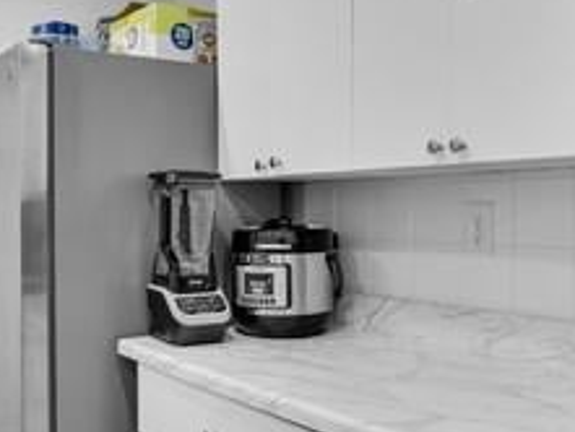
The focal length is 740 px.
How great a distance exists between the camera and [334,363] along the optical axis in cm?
165

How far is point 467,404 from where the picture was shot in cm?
128

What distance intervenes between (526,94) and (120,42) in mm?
1416

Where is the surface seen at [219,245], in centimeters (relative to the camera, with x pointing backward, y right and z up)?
(-213, -20, -9)

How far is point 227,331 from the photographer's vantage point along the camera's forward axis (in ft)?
6.58

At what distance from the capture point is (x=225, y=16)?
2.10m

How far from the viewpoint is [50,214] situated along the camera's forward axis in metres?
1.84

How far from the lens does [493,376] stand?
1.51 m

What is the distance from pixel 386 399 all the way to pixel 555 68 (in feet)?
2.11

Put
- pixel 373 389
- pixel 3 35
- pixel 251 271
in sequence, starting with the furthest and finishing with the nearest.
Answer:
pixel 3 35, pixel 251 271, pixel 373 389

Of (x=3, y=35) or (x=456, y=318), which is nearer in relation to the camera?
(x=456, y=318)

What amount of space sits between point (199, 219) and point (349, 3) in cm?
77

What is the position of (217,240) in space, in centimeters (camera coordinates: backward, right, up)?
(-213, -20, -7)

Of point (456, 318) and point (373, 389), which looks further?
point (456, 318)

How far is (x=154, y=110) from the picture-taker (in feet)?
6.69

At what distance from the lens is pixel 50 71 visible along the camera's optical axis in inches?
72.5

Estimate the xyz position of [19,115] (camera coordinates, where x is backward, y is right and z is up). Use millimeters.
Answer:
(-1972, -719, 268)

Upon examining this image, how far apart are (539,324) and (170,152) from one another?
41.8 inches

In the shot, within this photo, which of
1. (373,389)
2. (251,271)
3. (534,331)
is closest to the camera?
(373,389)

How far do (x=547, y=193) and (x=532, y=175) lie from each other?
0.06 meters

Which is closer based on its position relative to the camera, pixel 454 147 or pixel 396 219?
pixel 454 147

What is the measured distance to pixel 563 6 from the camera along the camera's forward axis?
1254mm

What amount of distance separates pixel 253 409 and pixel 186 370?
266 mm
